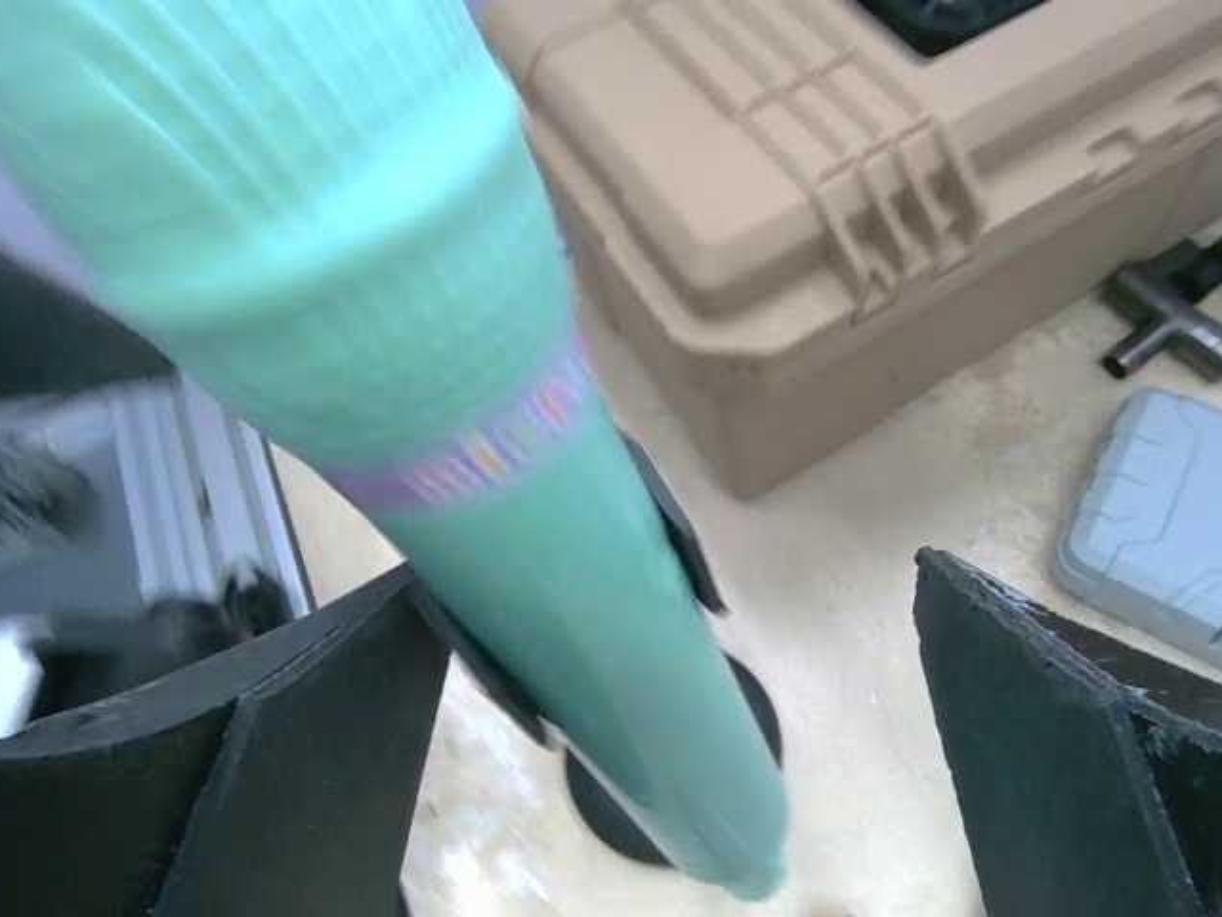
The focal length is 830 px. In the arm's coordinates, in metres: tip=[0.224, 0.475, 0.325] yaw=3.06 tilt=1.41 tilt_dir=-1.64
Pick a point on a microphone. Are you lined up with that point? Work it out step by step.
Microphone: pixel (438, 381)
Going straight down, the gripper lands at: (678, 616)
Offset right in the image ≈ -0.015 m
Offset up in the image ≈ -0.008 m, after correcting for the viewing angle (in raw pixels, the point is above the landing spot)
Image right, in the arm's axes = (cos(yaw), sin(yaw)) = (cos(3.06), sin(3.06)) = (-0.997, 0.082)
Image up, in the arm's axes = (-sin(yaw), cos(yaw)) = (-0.082, -0.997)
Move = offset right × image right + offset up × image up = -0.015 × (-0.997, 0.082) + (-0.008) × (-0.082, -0.997) = (0.016, 0.007) m
New position = tip + move = (0.224, 0.475) + (0.016, 0.007) = (0.240, 0.482) m
Length of the move = √(0.016² + 0.007²) = 0.017 m
Lined up (within 0.02 m)? 0.017 < 0.02, so yes
